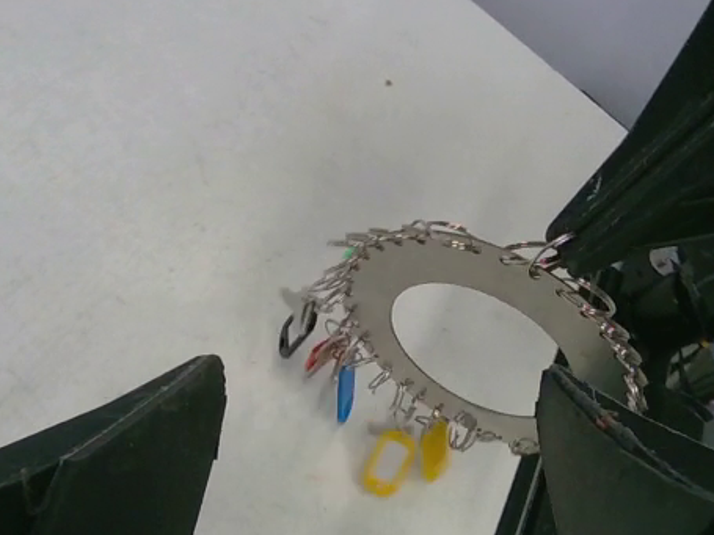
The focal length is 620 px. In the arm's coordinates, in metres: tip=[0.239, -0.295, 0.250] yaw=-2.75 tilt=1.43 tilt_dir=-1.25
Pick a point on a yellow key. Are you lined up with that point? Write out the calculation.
Yellow key: pixel (386, 469)
Going straight down, the gripper lands at: (204, 527)
Error right in the picture ≈ 0.107 m
Error up in the picture ≈ 0.044 m
Picture right, in the arm's axes = (cos(yaw), sin(yaw)) = (cos(-2.75), sin(-2.75)) = (-0.924, -0.382)
Picture up, in the arm's axes = (-sin(yaw), cos(yaw)) = (0.382, -0.924)
Move = error right · picture right + error up · picture up = 0.107 · (-0.924, -0.382) + 0.044 · (0.382, -0.924) = (-0.082, -0.082) m
Target = tip + move = (0.239, -0.295) + (-0.082, -0.082) = (0.157, -0.377) m
Distance to move = √((-0.082)² + (-0.082)²) = 0.116 m
Lined up (within 0.02 m)? 0.116 ≥ 0.02, so no
